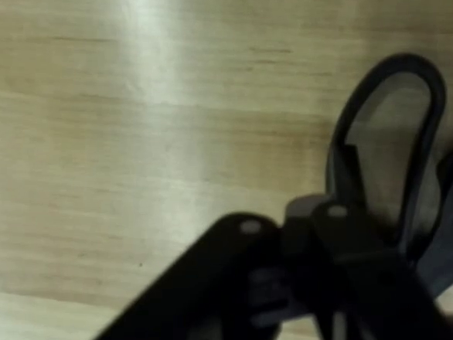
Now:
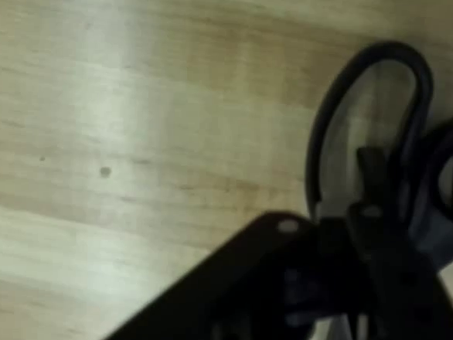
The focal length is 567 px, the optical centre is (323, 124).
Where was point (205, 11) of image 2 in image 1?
[270, 125]
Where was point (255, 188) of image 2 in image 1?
hidden
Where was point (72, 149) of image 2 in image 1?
[165, 254]
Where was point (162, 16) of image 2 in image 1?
[232, 133]
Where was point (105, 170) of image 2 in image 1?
hidden
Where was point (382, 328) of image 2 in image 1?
on the gripper
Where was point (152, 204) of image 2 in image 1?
hidden
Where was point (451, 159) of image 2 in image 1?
moved
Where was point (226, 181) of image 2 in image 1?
hidden
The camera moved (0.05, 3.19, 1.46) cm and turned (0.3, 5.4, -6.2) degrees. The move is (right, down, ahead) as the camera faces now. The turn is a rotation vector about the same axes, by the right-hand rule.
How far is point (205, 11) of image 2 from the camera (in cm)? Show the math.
Same point in image 1: (270, 125)
Lens distortion: small
Corrected for the turn = (270, 125) rotated by (-0.3, -5.4, 6.2) degrees = (216, 119)
Disparity in y = 119 - 11 = 108 px
Pixels from centre = 119 - 124 = -5 px
Depth = (focal length × move down - pixels from centre × move ahead) / disparity = (567 × 3.19 - (-5) × 1.46) / 108 = (1808.73 - (-7.3)) / 108 = 1816.03 / 108 = 16.8 cm
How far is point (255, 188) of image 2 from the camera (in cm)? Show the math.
Same point in image 1: hidden, so can't triangulate
Depth by eye ≈ 17.9 cm
